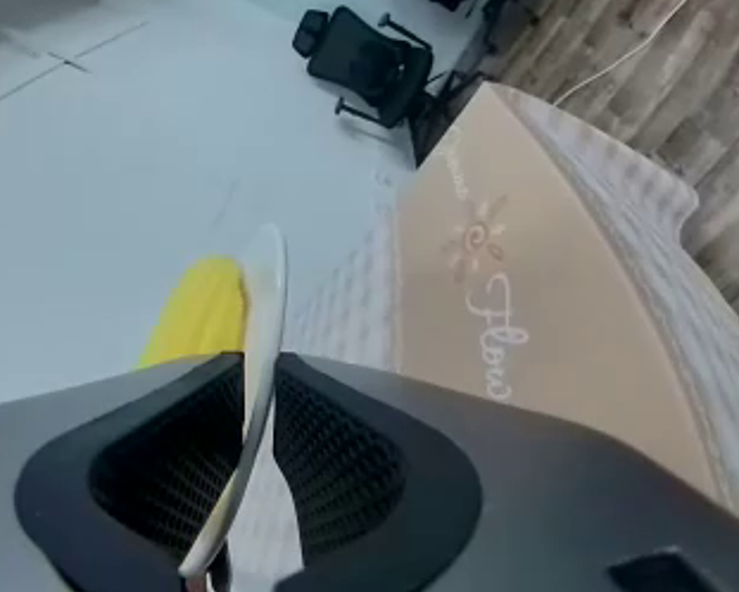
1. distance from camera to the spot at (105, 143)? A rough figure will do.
101 cm
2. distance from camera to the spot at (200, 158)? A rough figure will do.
126 cm
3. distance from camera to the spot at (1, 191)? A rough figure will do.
71 cm
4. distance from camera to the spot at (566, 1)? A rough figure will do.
133 cm
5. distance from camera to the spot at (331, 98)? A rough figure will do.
214 cm
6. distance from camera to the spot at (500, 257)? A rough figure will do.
38 cm
